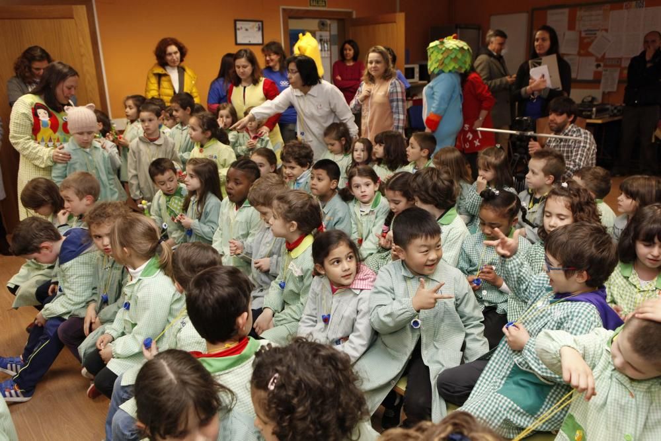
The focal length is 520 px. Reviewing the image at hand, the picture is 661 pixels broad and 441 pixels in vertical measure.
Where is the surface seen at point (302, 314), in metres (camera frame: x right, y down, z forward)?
(-0.13, 0.43, 2.38)

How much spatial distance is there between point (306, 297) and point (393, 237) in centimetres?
61

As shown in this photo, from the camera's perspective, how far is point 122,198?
4.14 metres

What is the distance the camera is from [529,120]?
419cm

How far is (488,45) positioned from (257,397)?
5.37 meters

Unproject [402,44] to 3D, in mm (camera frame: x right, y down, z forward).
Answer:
(1010, -2453, 7242)

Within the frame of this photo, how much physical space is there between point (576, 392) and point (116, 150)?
12.3 feet

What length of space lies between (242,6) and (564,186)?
5609 mm

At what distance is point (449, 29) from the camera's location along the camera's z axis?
844 cm

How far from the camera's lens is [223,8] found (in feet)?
21.9

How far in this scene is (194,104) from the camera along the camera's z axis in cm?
507

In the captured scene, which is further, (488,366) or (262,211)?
(262,211)

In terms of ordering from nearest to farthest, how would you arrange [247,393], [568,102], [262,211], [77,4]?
[247,393] < [262,211] < [568,102] < [77,4]

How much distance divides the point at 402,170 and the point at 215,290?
2.20 meters

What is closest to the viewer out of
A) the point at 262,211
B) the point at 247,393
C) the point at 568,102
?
the point at 247,393

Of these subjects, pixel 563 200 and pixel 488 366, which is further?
pixel 563 200

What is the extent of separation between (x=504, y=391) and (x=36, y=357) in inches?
91.1

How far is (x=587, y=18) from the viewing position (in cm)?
742

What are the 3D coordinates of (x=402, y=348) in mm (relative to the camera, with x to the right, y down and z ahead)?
(276, 486, 1977)

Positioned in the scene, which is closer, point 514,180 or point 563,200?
point 563,200

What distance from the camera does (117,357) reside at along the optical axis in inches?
88.0

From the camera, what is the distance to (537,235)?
270 cm

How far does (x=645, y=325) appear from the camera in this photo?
3.95 ft
